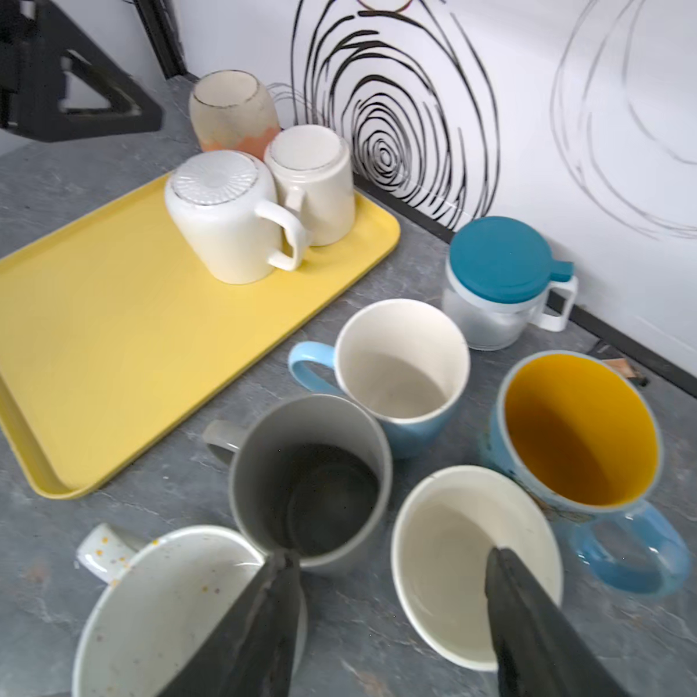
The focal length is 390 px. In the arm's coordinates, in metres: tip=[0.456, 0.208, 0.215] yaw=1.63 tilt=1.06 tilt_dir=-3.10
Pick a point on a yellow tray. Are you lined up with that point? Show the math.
Yellow tray: at (100, 332)
Spot straight below the gripper: (378, 607)
Error right in the picture: about -0.260 m
Error up in the picture: about 0.205 m
Picture right, in the arm's axes = (cos(yaw), sin(yaw)) = (cos(1.63), sin(1.63)) = (-0.059, 0.998)
Picture up, in the arm's axes = (-sin(yaw), cos(yaw)) = (-0.998, -0.059)
Move = error right * picture right + error up * picture up = -0.260 * (-0.059, 0.998) + 0.205 * (-0.998, -0.059) = (-0.189, -0.272) m
Goal = tip + move = (0.456, 0.208) + (-0.189, -0.272) = (0.267, -0.064) m
Length of the move = sqrt((-0.189)^2 + (-0.272)^2) = 0.331 m
Lined up (within 0.02 m)? 0.331 >= 0.02, so no
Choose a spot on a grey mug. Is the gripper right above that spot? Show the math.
Grey mug: at (305, 422)
Spot straight below the gripper: (378, 607)
Error right in the picture: about -0.046 m
Error up in the picture: about 0.086 m
Picture right, in the arm's axes = (cos(yaw), sin(yaw)) = (cos(1.63), sin(1.63)) = (-0.059, 0.998)
Picture up, in the arm's axes = (-sin(yaw), cos(yaw)) = (-0.998, -0.059)
Move = error right * picture right + error up * picture up = -0.046 * (-0.059, 0.998) + 0.086 * (-0.998, -0.059) = (-0.083, -0.051) m
Goal = tip + move = (0.456, 0.208) + (-0.083, -0.051) = (0.373, 0.157) m
Length of the move = sqrt((-0.083)^2 + (-0.051)^2) = 0.097 m
Lined up (within 0.02 m)? 0.097 >= 0.02, so no
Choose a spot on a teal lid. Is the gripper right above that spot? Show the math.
Teal lid: at (503, 265)
Spot straight below the gripper: (378, 607)
Error right in the picture: about 0.096 m
Error up in the picture: about 0.211 m
Picture right, in the arm's axes = (cos(yaw), sin(yaw)) = (cos(1.63), sin(1.63)) = (-0.059, 0.998)
Picture up, in the arm's axes = (-sin(yaw), cos(yaw)) = (-0.998, -0.059)
Move = error right * picture right + error up * picture up = 0.096 * (-0.059, 0.998) + 0.211 * (-0.998, -0.059) = (-0.216, 0.083) m
Goal = tip + move = (0.456, 0.208) + (-0.216, 0.083) = (0.240, 0.291) m
Length of the move = sqrt((-0.216)^2 + 0.083^2) = 0.231 m
Lined up (within 0.02 m)? 0.231 >= 0.02, so no
